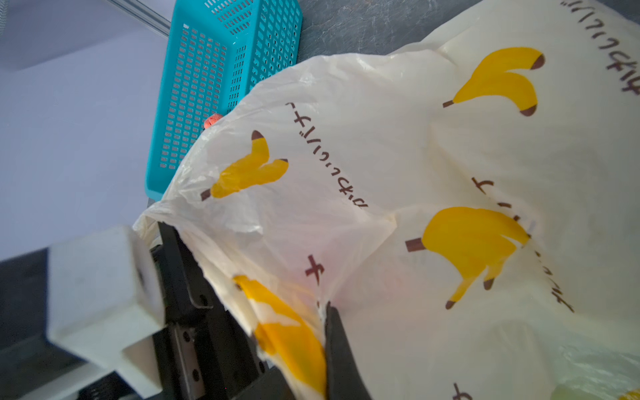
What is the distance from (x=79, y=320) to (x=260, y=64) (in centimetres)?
27.7

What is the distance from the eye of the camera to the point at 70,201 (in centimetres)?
56.0

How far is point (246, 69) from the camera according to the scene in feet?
0.822

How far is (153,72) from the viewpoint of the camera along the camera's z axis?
663 mm

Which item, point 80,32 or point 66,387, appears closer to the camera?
point 66,387

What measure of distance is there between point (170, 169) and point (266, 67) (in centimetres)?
26.3

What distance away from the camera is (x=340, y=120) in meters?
0.151

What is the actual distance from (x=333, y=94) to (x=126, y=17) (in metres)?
0.800

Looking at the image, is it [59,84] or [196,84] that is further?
[59,84]

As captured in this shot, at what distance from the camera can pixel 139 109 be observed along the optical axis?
64.5cm

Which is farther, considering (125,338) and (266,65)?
(266,65)

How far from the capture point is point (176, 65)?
40.7 centimetres

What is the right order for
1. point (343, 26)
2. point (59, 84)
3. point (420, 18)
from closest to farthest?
point (420, 18) < point (343, 26) < point (59, 84)

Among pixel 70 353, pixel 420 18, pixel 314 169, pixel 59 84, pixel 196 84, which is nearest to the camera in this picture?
pixel 70 353

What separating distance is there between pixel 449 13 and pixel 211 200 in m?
0.291

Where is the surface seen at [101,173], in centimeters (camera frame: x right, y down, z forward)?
(-59.3, -4.9, 59.8)

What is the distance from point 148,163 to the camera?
0.391 metres

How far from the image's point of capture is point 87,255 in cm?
6.6

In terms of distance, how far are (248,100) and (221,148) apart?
39 mm

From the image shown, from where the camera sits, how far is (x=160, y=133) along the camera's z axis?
0.395 metres

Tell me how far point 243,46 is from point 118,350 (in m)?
0.507

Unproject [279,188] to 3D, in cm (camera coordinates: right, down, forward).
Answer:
(-2.4, -0.2, 12.2)

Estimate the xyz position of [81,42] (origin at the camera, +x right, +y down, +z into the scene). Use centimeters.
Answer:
(-59.3, -34.4, 54.8)
